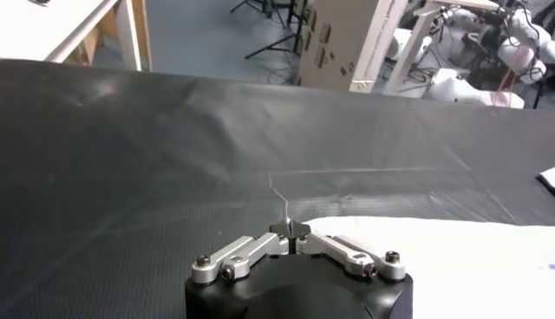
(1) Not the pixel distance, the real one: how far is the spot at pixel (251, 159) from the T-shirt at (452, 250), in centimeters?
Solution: around 19.3 centimeters
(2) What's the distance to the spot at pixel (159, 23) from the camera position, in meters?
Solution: around 2.373 meters
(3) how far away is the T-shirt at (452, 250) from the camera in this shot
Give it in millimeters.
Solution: around 238 millimeters
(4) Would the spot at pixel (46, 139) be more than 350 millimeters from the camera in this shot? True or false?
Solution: false
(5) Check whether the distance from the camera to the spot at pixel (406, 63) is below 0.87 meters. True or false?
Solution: false
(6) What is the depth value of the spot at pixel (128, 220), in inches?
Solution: around 8.2 inches
